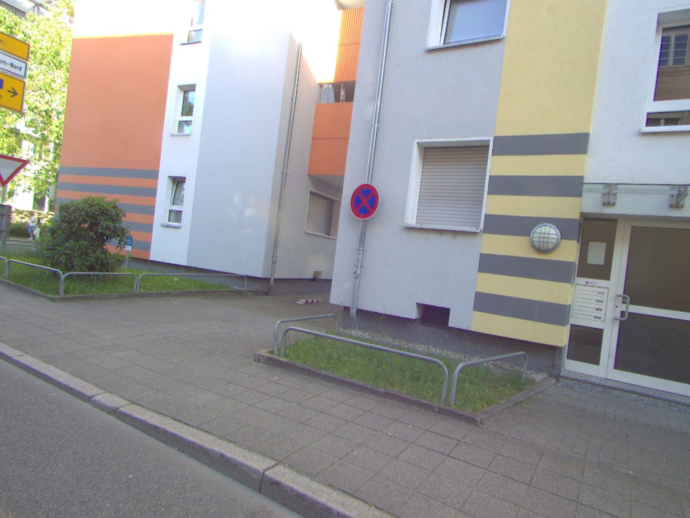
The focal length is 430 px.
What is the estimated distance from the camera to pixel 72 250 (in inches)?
373

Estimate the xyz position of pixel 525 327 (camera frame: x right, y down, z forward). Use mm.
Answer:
(2521, 923, 5800)

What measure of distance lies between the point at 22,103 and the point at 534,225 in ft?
38.2

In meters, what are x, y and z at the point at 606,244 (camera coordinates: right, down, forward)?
(3.62, -0.20, 5.72)

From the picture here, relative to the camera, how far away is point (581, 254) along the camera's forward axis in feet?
19.3

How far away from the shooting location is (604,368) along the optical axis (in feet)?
18.4

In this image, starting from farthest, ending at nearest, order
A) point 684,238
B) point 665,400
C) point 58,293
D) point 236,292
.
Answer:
1. point 236,292
2. point 58,293
3. point 684,238
4. point 665,400

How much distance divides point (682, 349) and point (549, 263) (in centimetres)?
188

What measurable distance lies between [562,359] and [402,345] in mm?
2269

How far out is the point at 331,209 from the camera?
50.7 ft

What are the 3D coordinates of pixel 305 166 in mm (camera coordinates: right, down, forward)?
(-1184, -2716, 13249)

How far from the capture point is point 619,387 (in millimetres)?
5253

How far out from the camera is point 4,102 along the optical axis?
10234mm

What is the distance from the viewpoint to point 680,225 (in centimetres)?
527

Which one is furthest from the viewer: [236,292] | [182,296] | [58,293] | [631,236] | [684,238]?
[236,292]

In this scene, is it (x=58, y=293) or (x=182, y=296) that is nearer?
(x=58, y=293)

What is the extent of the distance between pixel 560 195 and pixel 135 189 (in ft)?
44.0

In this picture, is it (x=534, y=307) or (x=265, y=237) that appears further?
(x=265, y=237)

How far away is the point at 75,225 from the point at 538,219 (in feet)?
29.8

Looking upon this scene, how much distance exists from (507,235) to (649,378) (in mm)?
2560

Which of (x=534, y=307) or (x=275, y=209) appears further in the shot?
(x=275, y=209)

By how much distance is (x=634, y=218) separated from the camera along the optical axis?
5506 millimetres

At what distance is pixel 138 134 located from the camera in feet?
48.2
